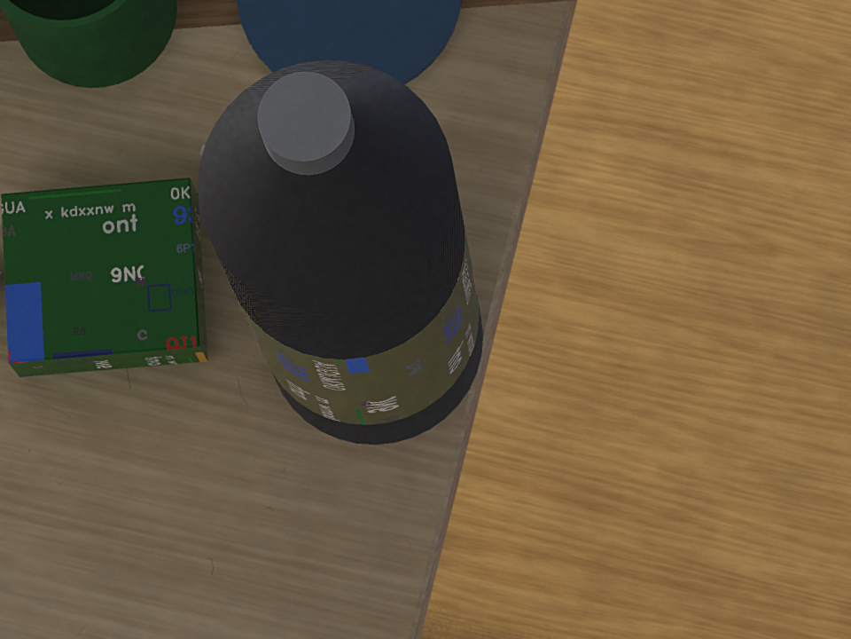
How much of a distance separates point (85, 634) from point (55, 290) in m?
0.138

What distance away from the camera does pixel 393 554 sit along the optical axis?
4.535 feet

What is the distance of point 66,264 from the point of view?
54.71 inches

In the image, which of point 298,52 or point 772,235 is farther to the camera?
point 772,235

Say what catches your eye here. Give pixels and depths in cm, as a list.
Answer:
- bottle (346, 248): 114.6 cm

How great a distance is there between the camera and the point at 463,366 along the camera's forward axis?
1351 millimetres

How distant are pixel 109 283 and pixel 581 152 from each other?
3.128 ft

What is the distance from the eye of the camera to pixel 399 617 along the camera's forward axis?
1.376 meters

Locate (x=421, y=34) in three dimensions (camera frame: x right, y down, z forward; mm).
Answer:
(-2, -118, 1428)

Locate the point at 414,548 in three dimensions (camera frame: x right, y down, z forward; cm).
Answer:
(-0.4, 9.2, 138.2)

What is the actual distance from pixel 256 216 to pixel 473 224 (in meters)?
0.277

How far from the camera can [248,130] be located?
1144 millimetres

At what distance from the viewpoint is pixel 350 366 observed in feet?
4.116

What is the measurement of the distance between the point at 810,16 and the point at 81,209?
1.019m

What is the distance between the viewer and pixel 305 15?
56.40 inches

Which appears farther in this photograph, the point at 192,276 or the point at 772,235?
the point at 772,235

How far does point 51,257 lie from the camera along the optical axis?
4.562 feet

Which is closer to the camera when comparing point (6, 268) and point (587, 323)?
point (6, 268)
